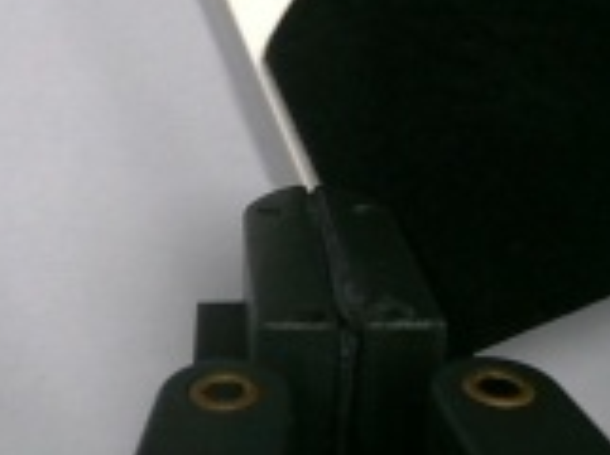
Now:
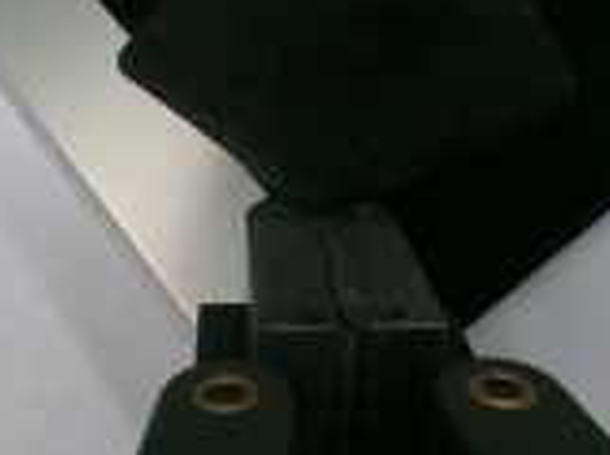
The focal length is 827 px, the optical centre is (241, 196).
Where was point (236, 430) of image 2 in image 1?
on the gripper
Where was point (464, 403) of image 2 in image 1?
on the gripper
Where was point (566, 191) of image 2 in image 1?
out of view
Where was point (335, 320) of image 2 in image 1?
on the gripper
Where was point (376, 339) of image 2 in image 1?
on the gripper
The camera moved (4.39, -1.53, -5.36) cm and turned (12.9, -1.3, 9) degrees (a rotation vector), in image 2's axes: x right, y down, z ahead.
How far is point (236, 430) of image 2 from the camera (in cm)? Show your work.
Same point in image 1: it moves with the camera, so can't triangulate
Depth ≈ 6.5 cm
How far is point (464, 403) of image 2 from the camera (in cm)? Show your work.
Same point in image 1: it moves with the camera, so can't triangulate
Depth ≈ 6.9 cm
